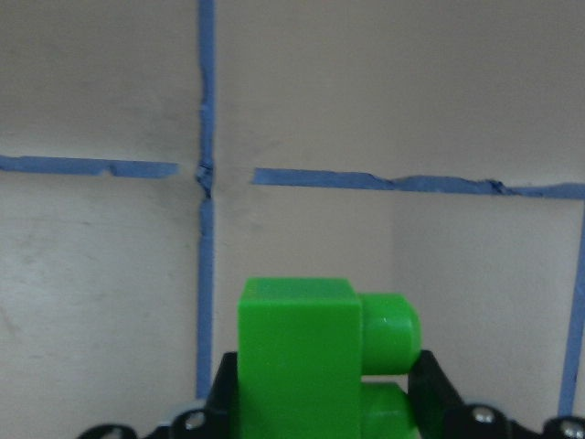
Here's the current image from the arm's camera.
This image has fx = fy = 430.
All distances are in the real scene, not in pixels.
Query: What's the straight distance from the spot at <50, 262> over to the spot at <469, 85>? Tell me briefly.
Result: Somewhere around 28.2 cm.
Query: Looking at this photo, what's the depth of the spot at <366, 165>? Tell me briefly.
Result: Approximately 26.2 cm.
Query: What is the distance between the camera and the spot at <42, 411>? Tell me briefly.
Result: Looks like 28.4 cm.
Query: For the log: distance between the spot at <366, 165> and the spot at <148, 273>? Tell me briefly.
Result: approx 15.3 cm
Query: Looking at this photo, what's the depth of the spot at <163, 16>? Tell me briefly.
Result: 25.0 cm, roughly.
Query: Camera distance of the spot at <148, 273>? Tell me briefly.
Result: 27.1 cm, roughly.
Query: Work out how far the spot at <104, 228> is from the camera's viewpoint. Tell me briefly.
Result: Looks like 26.7 cm.
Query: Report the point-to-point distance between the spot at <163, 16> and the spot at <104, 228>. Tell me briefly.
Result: About 13.3 cm apart.
